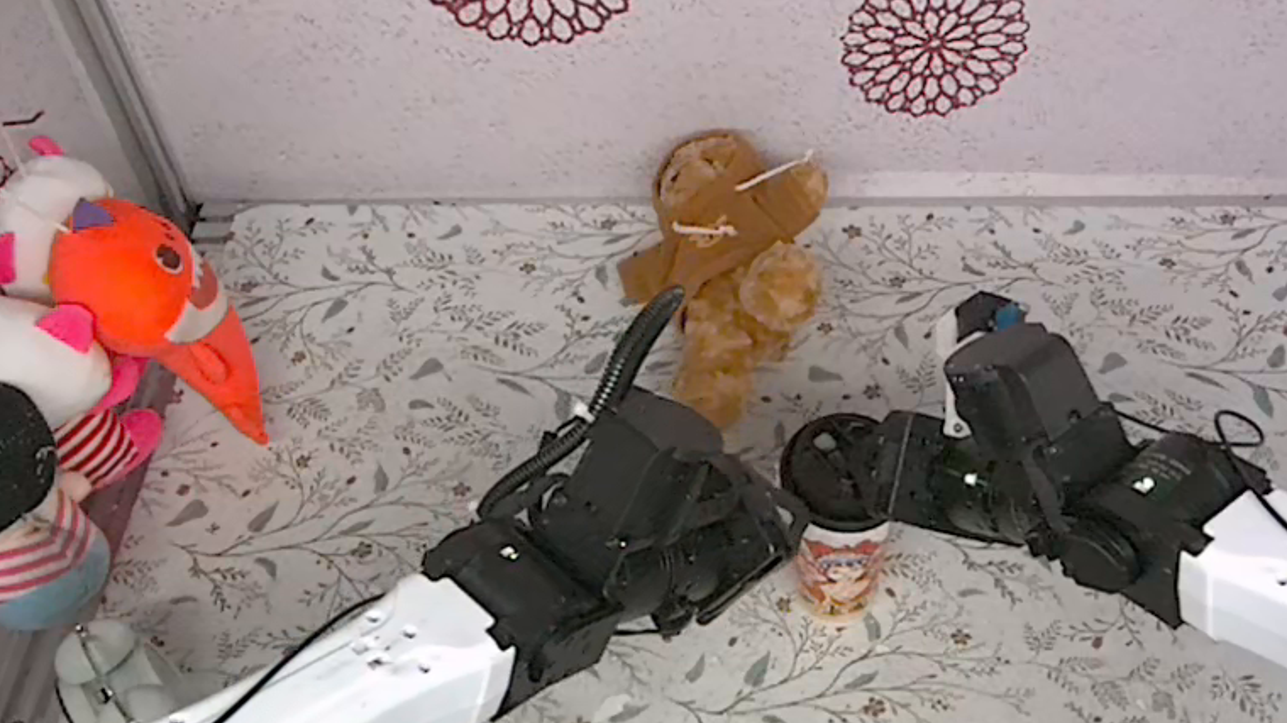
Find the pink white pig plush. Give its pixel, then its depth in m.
(14, 334), 0.858 m
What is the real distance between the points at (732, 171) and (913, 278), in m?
0.203
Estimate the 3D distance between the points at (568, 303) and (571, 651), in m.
0.594
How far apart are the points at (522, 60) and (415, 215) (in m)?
0.198
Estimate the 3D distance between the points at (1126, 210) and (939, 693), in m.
0.552
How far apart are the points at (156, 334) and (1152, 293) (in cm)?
85.6
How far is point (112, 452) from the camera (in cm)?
96.1
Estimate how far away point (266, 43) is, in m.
1.134
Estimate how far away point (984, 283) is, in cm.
118.8
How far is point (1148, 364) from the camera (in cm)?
112.2
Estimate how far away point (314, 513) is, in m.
1.021
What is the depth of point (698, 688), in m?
0.930
